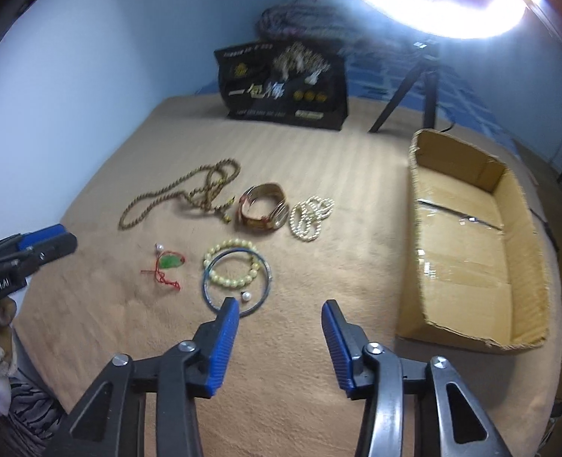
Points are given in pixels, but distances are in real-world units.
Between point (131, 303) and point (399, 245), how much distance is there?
12.42 inches

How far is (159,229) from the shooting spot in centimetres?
28.1

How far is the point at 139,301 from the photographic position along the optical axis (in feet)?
0.73

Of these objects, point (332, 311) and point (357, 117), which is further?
point (357, 117)

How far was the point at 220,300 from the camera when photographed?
21.5 cm

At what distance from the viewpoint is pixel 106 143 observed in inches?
16.90

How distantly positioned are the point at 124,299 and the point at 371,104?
1.814 feet

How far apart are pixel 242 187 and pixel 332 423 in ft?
0.95

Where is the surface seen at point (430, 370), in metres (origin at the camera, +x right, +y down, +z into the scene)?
(0.054, 0.049, 0.057)

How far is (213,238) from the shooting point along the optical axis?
0.26 metres

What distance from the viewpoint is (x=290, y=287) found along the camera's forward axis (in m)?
0.21

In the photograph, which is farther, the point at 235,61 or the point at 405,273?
the point at 235,61

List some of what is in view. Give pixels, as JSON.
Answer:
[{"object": "bangle", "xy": [236, 282]}]

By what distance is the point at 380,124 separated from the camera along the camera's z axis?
1.125 ft

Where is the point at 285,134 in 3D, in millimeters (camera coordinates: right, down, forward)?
(8, -160, 369)

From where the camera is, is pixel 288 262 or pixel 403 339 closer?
pixel 403 339

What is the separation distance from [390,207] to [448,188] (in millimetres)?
105

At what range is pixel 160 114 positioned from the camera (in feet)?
1.68
